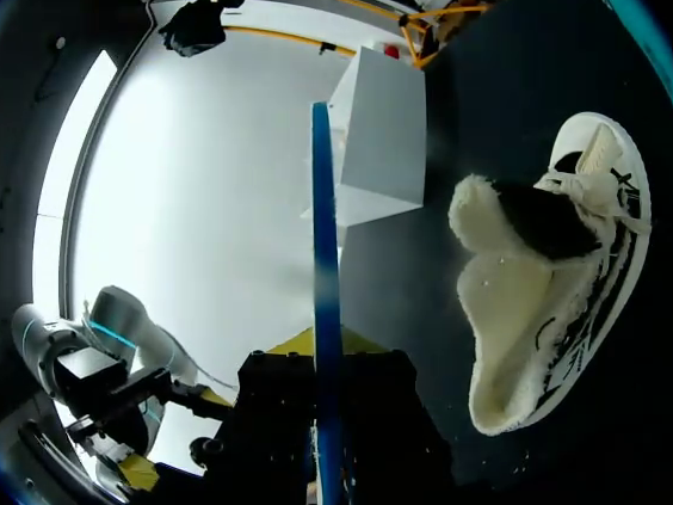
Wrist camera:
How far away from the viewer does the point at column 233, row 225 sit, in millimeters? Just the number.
1489

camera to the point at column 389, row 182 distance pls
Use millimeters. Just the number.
359

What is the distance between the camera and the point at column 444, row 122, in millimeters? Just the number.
333

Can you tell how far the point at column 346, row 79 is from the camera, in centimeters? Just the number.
46.8

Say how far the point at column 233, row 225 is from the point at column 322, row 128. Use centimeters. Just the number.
153.4

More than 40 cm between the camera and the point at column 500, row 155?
no

